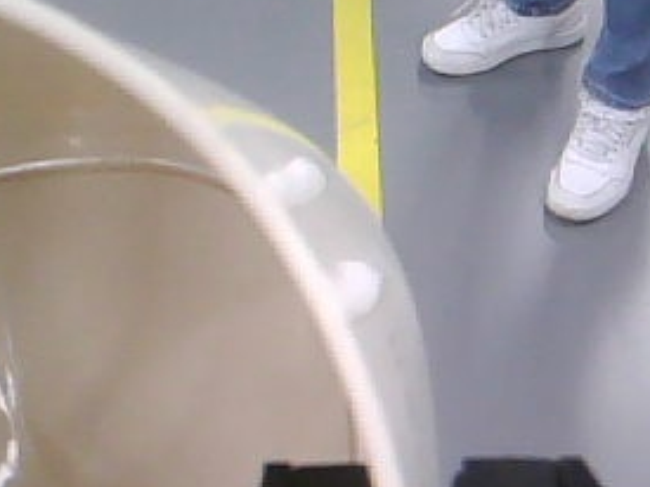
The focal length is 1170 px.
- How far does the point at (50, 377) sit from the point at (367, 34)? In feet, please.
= 4.9
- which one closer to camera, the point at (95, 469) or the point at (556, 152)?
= point at (95, 469)
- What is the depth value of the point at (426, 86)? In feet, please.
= 5.1
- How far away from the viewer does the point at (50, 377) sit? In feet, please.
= 0.6
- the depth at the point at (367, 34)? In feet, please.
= 5.4
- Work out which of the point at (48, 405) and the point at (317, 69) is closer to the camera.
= point at (48, 405)
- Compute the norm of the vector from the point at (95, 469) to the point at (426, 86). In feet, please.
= 4.6
